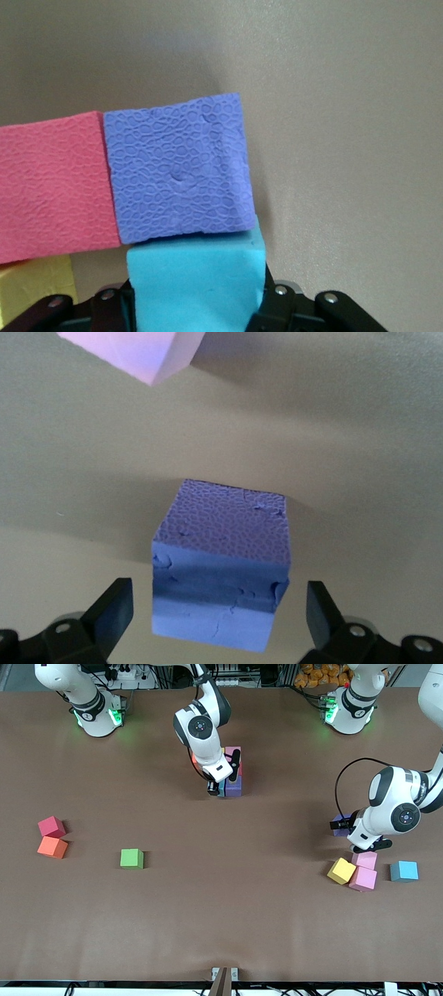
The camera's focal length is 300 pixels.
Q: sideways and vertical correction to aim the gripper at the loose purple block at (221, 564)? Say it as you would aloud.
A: zero inches right, one inch up
